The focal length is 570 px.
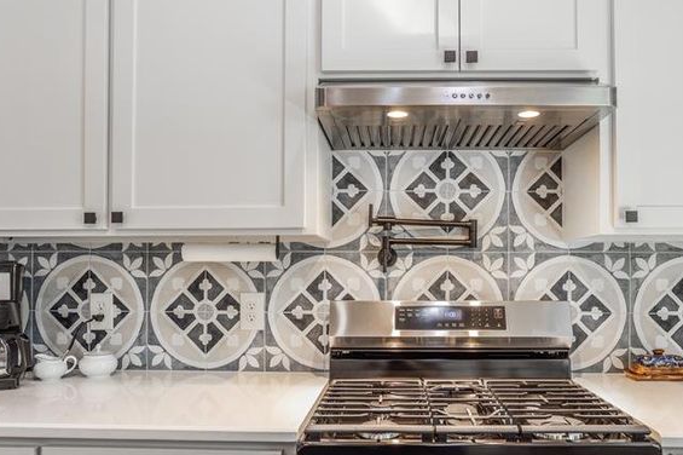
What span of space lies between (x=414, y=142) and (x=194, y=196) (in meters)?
0.71

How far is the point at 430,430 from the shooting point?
119 cm

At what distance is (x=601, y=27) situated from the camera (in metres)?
1.56

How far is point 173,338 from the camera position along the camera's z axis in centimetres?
198

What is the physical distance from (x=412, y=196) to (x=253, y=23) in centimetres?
73

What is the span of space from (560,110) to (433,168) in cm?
53

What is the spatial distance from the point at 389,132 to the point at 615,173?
2.16 ft

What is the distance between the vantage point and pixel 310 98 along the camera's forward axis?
1617 millimetres

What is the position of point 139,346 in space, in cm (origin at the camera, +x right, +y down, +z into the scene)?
(-70, 42, 199)

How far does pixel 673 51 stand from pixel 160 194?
1476mm

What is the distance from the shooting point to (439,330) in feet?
5.83

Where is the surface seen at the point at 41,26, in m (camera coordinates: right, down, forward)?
(-0.85, -0.57, 1.71)

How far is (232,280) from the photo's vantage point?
1969 mm

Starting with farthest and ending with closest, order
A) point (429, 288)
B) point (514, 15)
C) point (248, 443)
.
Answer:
point (429, 288) > point (514, 15) > point (248, 443)

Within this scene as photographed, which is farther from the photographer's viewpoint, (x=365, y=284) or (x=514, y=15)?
(x=365, y=284)

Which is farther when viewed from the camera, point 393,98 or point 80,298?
point 80,298

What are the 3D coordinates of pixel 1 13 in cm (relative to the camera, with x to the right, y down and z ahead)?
(-97, -60, 173)

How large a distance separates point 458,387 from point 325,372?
0.51 meters

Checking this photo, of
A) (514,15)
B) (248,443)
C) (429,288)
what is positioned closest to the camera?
(248,443)

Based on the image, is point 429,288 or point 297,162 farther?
point 429,288

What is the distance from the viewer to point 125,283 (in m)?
2.01

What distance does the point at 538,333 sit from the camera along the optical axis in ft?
5.77

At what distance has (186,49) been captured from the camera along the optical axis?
1.66 meters
